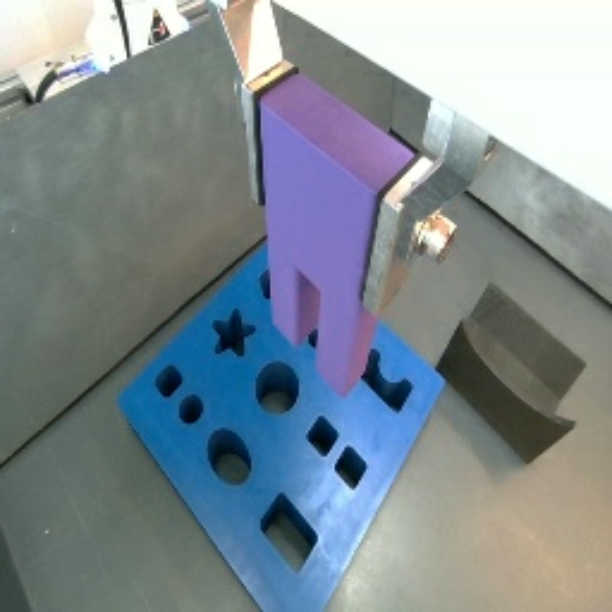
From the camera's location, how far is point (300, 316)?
0.631 ft

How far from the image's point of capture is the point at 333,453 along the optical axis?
338mm

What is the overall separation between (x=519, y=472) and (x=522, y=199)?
0.960 feet

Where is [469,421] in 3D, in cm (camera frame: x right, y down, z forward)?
(18.9, 9.4, 41.2)

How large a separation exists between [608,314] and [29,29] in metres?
1.079

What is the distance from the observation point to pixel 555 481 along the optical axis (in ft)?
1.268

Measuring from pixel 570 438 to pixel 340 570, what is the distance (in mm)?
293

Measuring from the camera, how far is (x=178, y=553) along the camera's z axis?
1.113ft

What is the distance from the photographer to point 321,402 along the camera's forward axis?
359mm

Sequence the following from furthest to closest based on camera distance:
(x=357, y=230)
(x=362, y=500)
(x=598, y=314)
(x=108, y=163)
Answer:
(x=598, y=314), (x=108, y=163), (x=362, y=500), (x=357, y=230)

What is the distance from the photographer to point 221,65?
438 millimetres

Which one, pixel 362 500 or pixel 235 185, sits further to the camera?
pixel 235 185

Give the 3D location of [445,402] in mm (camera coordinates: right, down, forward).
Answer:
(166, 80, 421)

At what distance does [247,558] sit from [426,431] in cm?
21.5

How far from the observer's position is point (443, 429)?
40.7cm

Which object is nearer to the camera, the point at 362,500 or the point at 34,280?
the point at 362,500

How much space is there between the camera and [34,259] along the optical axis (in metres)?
0.355

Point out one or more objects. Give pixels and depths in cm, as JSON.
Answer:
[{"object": "blue board", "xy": [405, 412], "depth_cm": 35.9}]
